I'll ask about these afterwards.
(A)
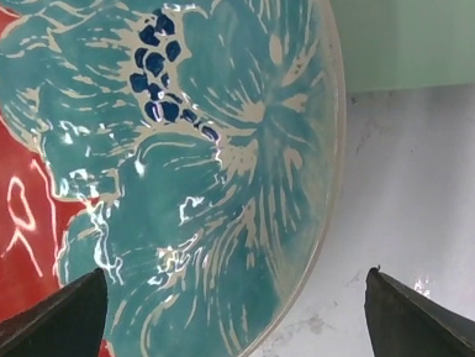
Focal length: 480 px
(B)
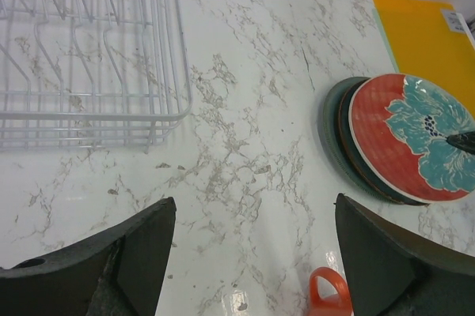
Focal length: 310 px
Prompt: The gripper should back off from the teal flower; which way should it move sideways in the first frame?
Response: Right.

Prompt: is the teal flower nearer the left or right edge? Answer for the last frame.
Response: Right.

